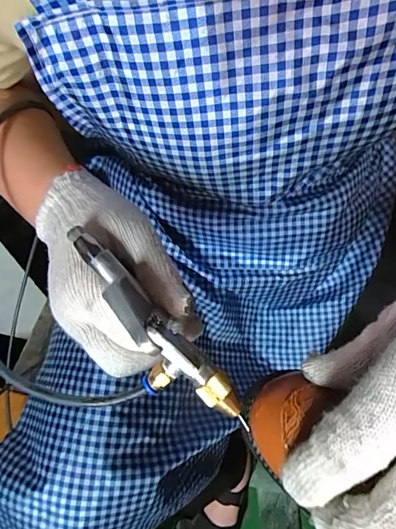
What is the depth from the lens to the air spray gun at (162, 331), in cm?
19.1
